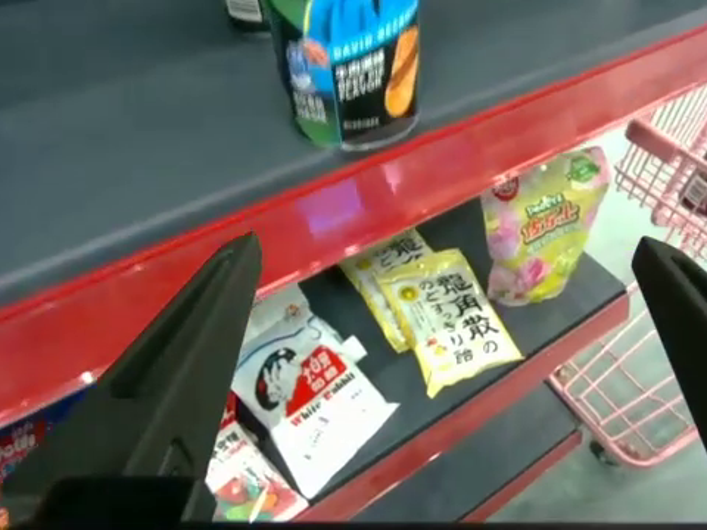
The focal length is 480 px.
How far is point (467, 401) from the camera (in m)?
0.580
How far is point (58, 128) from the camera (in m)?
0.238
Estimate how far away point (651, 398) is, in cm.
107.5
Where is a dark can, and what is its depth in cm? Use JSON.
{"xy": [345, 39], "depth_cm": 18.1}
